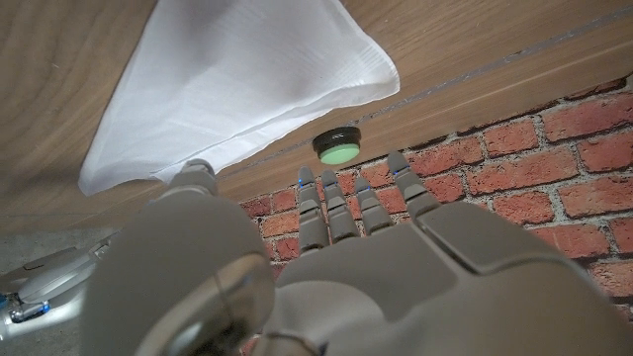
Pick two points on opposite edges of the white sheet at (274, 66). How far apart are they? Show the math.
Actual span ≈ 24.3 cm
Edges: (109, 103), (376, 44)
Span in pixels = √((376 − 109)² + (103 − 44)²) = 273 px
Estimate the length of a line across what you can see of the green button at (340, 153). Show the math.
Actual span ≈ 6.7 cm
Edges: (320, 160), (358, 149)
Span in pixels = √((358 − 320)² + (160 − 149)²) = 40 px
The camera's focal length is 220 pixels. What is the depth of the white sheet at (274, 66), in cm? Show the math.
Depth = focal length × actual span ÷ span in pixels = 220 × 24.3 ÷ 273 = 19.6 cm
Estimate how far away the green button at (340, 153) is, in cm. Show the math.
Depth = focal length × actual span ÷ span in pixels = 220 × 6.7 ÷ 40 = 36.9 cm
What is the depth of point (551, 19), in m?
0.215
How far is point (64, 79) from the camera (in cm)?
16.6
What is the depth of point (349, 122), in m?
0.343
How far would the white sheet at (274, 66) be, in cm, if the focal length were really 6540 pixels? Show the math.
Depth = focal length × actual span ÷ span in pixels = 6540 × 24.3 ÷ 273 = 582.1 cm
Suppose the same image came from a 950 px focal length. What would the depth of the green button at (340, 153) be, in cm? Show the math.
Depth = focal length × actual span ÷ span in pixels = 950 × 6.7 ÷ 40 = 159.1 cm
